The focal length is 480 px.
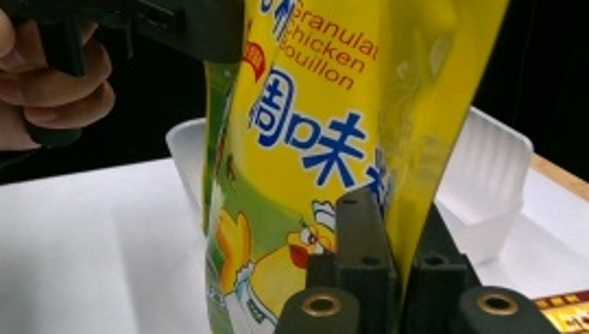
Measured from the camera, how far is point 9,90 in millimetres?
226

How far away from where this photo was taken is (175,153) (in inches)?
12.68

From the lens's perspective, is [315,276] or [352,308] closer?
[352,308]

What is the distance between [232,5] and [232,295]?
10.4 centimetres

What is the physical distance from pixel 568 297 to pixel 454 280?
10.37 inches

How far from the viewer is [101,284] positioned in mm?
337

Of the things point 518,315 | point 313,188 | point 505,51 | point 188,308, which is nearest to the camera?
point 518,315

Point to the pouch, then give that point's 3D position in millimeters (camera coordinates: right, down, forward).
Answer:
[350,73], at (14, -23, 117)

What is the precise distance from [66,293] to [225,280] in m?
0.199

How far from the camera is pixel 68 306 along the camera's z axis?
1.052 feet

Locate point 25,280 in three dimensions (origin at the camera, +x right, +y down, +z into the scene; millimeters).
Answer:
(-186, 79, 344)

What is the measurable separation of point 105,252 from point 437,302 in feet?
1.107

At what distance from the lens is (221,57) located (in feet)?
0.561

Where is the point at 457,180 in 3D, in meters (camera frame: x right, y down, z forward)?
(0.143, 0.011, 0.404)

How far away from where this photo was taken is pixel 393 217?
0.086 metres

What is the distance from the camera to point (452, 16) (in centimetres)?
6.9

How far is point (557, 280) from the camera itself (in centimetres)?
32.9

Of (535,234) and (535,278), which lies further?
(535,234)
